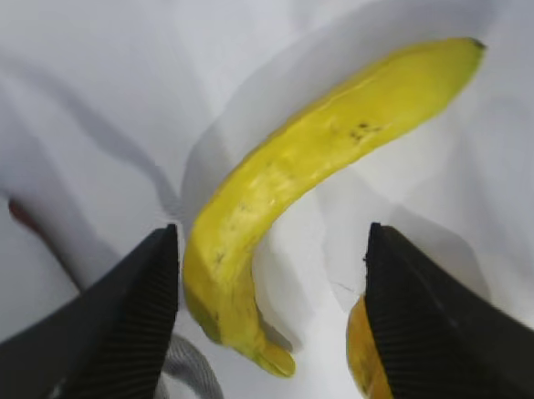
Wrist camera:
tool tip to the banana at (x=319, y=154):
8 cm
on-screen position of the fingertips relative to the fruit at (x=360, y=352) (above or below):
above
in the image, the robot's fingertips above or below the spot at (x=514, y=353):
above
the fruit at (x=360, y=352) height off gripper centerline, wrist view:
down by 8 cm
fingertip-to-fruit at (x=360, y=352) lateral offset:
right by 4 cm
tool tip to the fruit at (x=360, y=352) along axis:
4 cm
